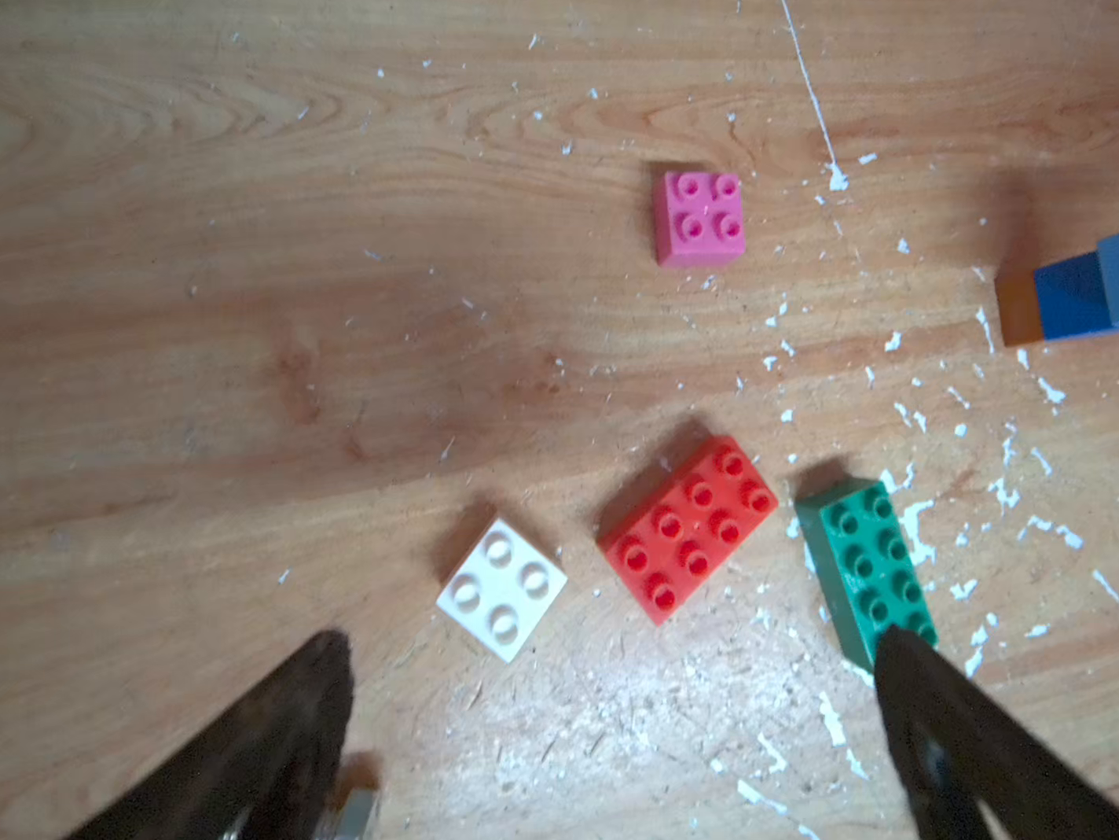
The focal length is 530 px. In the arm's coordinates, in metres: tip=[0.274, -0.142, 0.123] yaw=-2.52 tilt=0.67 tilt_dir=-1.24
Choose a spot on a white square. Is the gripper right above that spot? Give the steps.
White square: at (500, 592)
Going straight down, the gripper lands at: (547, 558)
Error right in the image ≈ -0.016 m
Error up in the image ≈ -0.010 m
Image right, in the arm's axes = (cos(yaw), sin(yaw)) = (cos(-2.52), sin(-2.52)) = (-0.813, -0.582)
Image up, in the arm's axes = (-sin(yaw), cos(yaw)) = (0.582, -0.813)
Move = error right * image right + error up * image up = -0.016 * (-0.813, -0.582) + (-0.010) * (0.582, -0.813) = (0.007, 0.017) m
New position = tip + move = (0.274, -0.142) + (0.007, 0.017) = (0.281, -0.125) m
Distance to move = sqrt(0.007^2 + 0.017^2) = 0.018 m
Lined up (within 0.02 m)? 0.018 < 0.02, so yes
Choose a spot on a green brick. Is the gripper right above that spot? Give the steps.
Green brick: at (852, 530)
Going straight down, the gripper lands at: (547, 558)
Error right in the image ≈ 0.117 m
Error up in the image ≈ 0.006 m
Image right, in the arm's axes = (cos(yaw), sin(yaw)) = (cos(-2.52), sin(-2.52)) = (-0.813, -0.582)
Image up, in the arm's axes = (-sin(yaw), cos(yaw)) = (0.582, -0.813)
Move = error right * image right + error up * image up = 0.117 * (-0.813, -0.582) + 0.006 * (0.582, -0.813) = (-0.092, -0.073) m
New position = tip + move = (0.274, -0.142) + (-0.092, -0.073) = (0.182, -0.215) m
Distance to move = sqrt((-0.092)^2 + (-0.073)^2) = 0.117 m
Lined up (within 0.02 m)? 0.117 >= 0.02, so no
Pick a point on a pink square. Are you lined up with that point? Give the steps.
Pink square: at (700, 208)
Going straight down, the gripper lands at: (547, 558)
Error right in the image ≈ 0.060 m
Error up in the image ≈ 0.125 m
Image right, in the arm's axes = (cos(yaw), sin(yaw)) = (cos(-2.52), sin(-2.52)) = (-0.813, -0.582)
Image up, in the arm's axes = (-sin(yaw), cos(yaw)) = (0.582, -0.813)
Move = error right * image right + error up * image up = 0.060 * (-0.813, -0.582) + 0.125 * (0.582, -0.813) = (0.024, -0.137) m
New position = tip + move = (0.274, -0.142) + (0.024, -0.137) = (0.298, -0.279) m
Distance to move = sqrt(0.024^2 + (-0.137)^2) = 0.139 m
Lined up (within 0.02 m)? 0.139 >= 0.02, so no
